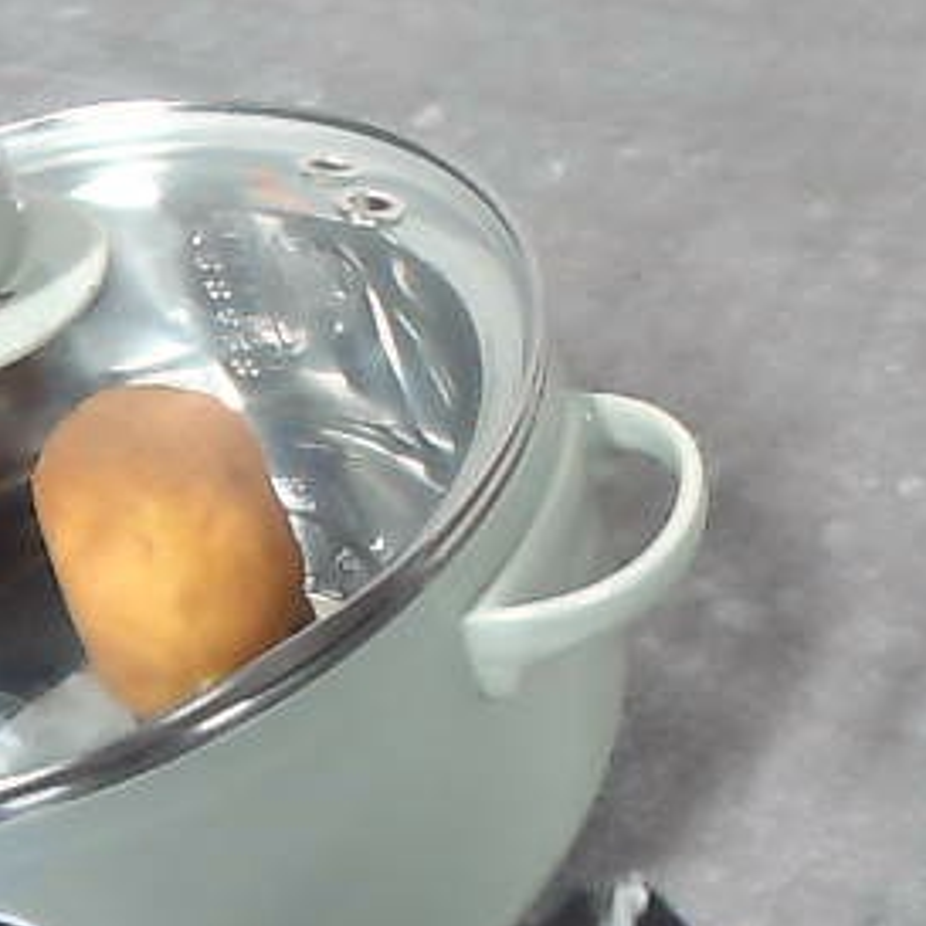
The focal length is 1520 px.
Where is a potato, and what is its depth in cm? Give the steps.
Pixel: (171, 537)
Opposite edges: (60, 581), (275, 497)
Size in the image = sqrt((275 - 60)^2 + (581 - 497)^2) = 231 px
True size: about 5.2 cm
Distance from the camera = focal length * true size / size in the image = 1520 * 5.2 / 231 = 34.2 cm
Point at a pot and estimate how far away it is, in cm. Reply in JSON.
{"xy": [286, 880], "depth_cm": 29.5}
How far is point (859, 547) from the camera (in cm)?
46.7
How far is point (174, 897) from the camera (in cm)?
28.3
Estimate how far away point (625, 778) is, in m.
0.419
